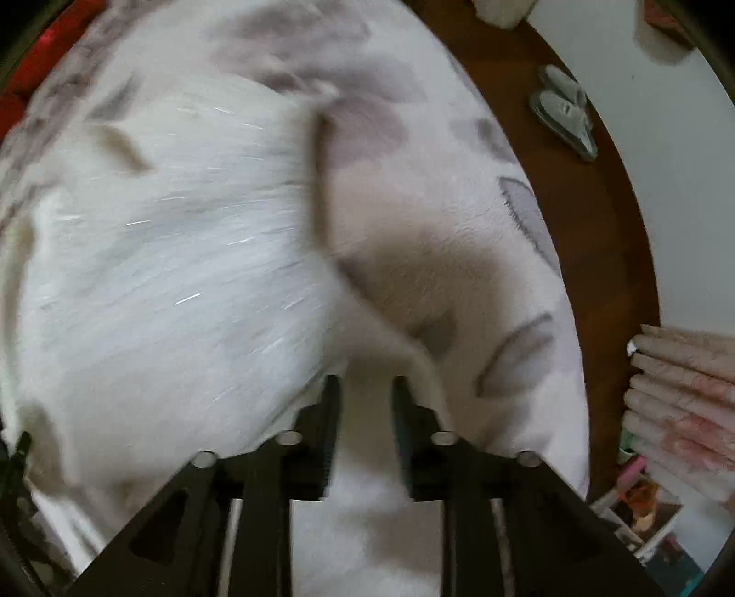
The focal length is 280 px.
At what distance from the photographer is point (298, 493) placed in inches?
2.39

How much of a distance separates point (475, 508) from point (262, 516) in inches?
1.82

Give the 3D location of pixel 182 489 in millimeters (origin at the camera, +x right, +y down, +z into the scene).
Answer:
(-49, 47, 52)

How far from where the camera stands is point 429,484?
61 millimetres

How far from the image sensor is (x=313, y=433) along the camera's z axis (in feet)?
0.254

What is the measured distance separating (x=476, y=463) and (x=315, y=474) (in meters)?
0.042

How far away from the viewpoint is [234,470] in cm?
6.3

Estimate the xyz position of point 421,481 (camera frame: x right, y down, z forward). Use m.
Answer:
(0.014, 0.043, 0.061)

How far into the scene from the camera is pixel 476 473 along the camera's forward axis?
58mm

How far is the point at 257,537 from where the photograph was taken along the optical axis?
0.040 m

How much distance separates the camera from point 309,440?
0.244 ft

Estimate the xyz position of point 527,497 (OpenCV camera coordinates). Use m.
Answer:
(0.039, 0.045, 0.050)

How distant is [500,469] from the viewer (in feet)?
0.200

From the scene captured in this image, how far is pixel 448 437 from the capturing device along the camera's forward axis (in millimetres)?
71
